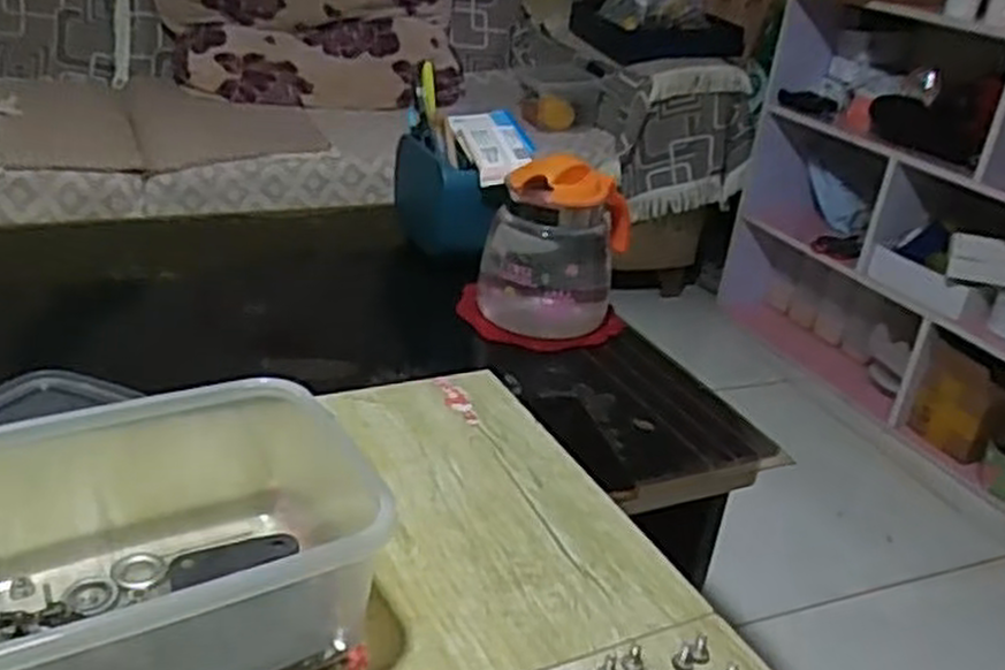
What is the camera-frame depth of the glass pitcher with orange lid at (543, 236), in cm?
106.8
